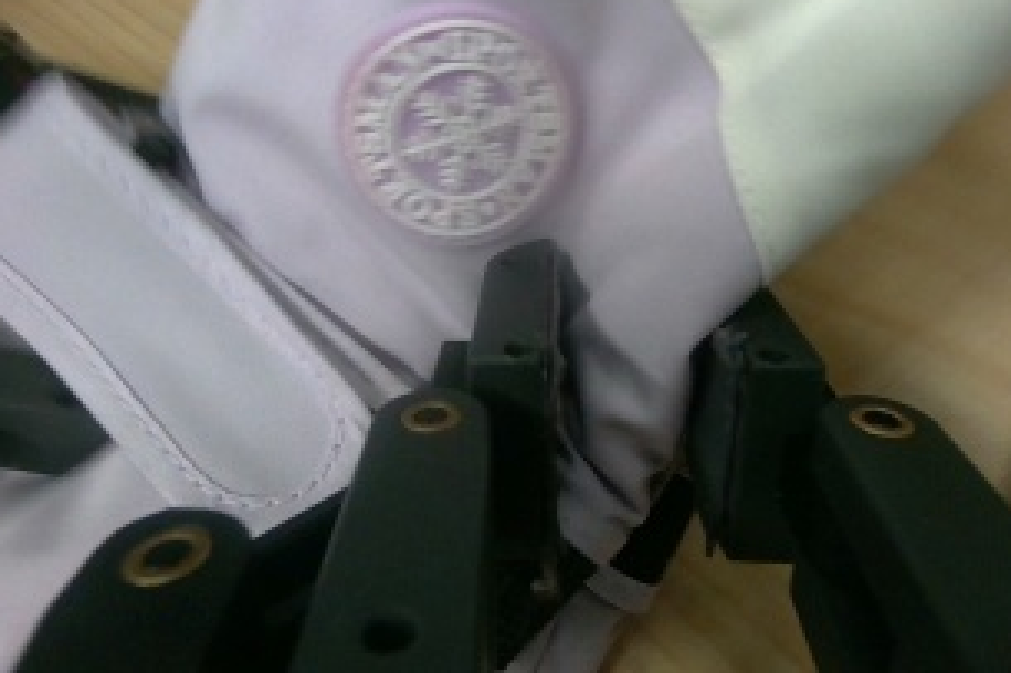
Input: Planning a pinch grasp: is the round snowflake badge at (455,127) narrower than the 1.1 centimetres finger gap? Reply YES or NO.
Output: NO
